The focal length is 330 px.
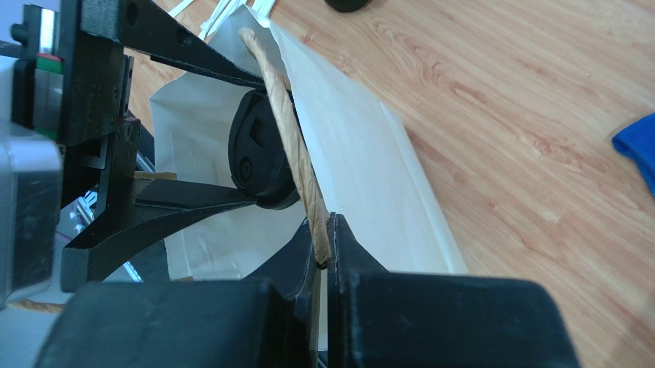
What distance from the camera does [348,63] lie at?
1.650 feet

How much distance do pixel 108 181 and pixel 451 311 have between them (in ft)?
0.578

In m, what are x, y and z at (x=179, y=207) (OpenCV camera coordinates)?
(-0.079, 0.014, 0.182)

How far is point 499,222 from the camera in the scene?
1.337ft

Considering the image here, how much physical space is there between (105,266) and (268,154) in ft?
0.357

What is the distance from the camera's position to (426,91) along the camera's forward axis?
0.465 metres

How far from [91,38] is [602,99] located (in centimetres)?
52.7

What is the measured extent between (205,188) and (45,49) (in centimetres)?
11.7

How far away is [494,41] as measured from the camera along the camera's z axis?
0.458 metres

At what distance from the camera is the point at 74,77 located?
0.111m

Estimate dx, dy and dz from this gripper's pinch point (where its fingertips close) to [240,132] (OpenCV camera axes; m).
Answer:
(-0.058, -0.053, 0.083)

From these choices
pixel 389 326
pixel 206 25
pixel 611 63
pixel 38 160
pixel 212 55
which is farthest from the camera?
pixel 206 25

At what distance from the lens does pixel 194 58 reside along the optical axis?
0.154 m

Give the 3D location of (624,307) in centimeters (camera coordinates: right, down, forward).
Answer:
(33.2, 13.8, 36.0)

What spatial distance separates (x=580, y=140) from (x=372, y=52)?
0.299 m

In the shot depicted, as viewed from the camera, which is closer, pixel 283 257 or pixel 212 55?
pixel 283 257

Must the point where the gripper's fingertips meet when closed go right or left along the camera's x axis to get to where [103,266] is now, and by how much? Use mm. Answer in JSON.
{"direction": "left", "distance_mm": 92}

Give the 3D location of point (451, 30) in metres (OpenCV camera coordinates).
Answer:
(0.186, -0.221, 0.476)

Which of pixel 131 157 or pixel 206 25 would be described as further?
pixel 206 25

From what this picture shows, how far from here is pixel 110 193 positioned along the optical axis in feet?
0.547

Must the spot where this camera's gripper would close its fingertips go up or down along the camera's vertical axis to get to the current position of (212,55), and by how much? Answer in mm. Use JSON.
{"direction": "up", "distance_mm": 80}

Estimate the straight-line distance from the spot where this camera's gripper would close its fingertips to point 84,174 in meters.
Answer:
0.117

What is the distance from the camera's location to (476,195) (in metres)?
0.421

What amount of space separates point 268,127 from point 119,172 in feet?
0.289

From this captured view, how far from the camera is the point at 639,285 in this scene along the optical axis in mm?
362

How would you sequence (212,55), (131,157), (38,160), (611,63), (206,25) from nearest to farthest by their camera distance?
1. (38,160)
2. (212,55)
3. (131,157)
4. (611,63)
5. (206,25)
